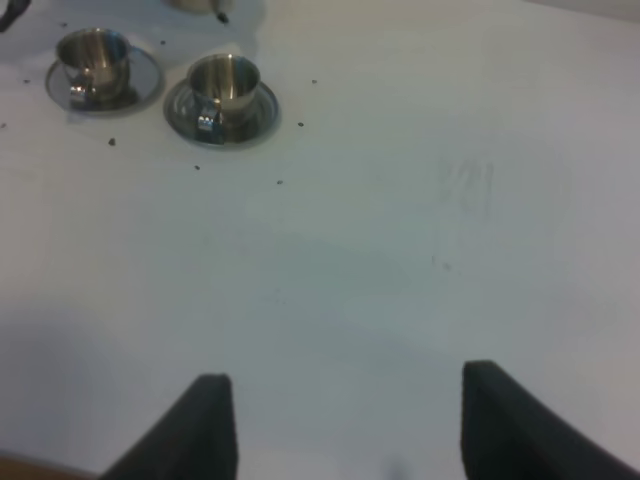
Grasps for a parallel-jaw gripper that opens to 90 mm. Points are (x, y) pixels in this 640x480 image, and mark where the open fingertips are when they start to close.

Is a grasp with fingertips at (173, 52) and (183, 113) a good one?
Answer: No

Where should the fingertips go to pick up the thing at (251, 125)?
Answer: [[175, 106], [274, 107]]

